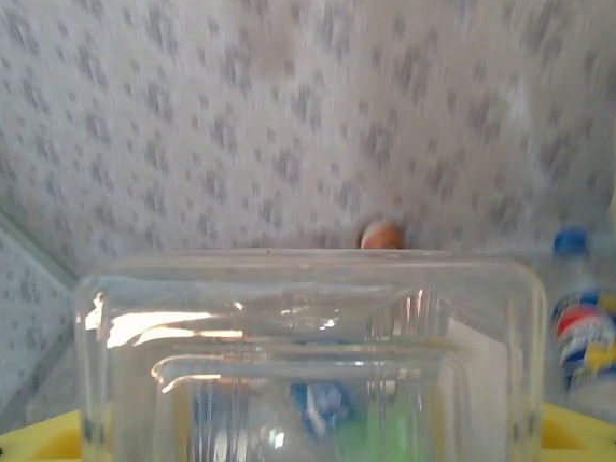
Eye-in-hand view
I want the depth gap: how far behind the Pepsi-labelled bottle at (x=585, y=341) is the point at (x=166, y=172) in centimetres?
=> 25.8 centimetres behind.
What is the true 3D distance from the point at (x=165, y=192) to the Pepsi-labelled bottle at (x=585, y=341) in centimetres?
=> The distance is about 52.8 centimetres.
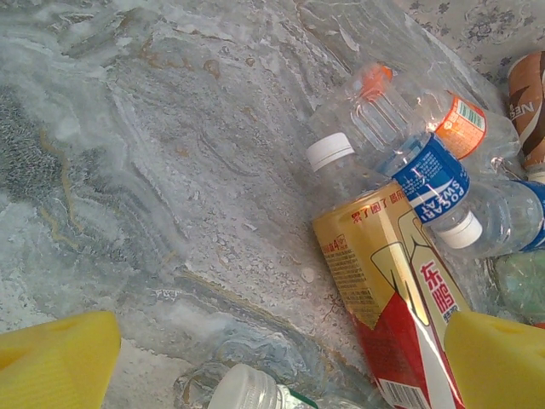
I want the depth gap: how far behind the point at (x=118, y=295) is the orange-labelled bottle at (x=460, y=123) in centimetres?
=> 9.4 centimetres behind.
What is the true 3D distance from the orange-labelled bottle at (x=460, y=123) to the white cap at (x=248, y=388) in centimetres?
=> The distance is about 25.6 centimetres.
